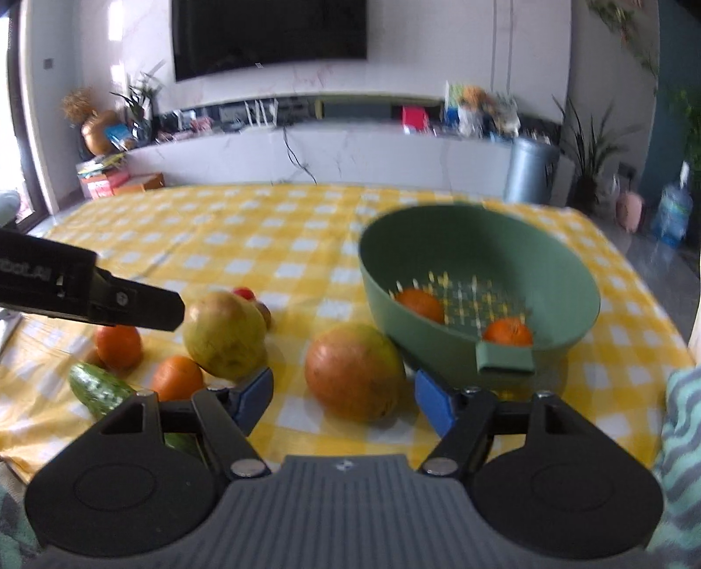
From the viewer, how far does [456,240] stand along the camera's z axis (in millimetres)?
319

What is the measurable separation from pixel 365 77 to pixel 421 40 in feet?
1.294

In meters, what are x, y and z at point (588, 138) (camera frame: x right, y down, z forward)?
(1.508, -0.972, 1.449)

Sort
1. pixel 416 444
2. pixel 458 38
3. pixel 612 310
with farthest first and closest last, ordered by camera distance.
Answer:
1. pixel 458 38
2. pixel 612 310
3. pixel 416 444

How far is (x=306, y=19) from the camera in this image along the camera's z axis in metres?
1.293

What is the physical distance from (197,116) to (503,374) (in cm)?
233.2

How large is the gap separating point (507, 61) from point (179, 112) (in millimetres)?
2097

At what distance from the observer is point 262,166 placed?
5.620 feet

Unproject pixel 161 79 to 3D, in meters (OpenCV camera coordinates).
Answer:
(-1.249, -1.468, 1.611)

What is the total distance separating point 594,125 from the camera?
1392 mm

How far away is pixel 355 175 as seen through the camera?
1684mm

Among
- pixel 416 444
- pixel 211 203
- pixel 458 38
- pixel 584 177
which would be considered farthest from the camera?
pixel 584 177

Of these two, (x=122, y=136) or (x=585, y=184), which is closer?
(x=585, y=184)

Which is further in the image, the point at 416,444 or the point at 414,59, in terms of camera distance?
the point at 414,59

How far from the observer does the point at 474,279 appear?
32.8cm

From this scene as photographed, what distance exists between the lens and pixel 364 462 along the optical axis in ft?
0.180

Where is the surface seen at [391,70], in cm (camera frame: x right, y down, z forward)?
(25.3, -125.1, 150.3)

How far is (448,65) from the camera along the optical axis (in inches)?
56.28

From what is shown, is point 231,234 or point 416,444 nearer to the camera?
point 416,444

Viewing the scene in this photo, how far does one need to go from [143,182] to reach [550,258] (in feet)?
7.049

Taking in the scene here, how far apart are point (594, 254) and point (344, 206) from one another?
1.326 feet

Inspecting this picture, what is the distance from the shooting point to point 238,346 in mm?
212

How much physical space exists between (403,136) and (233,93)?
1101mm
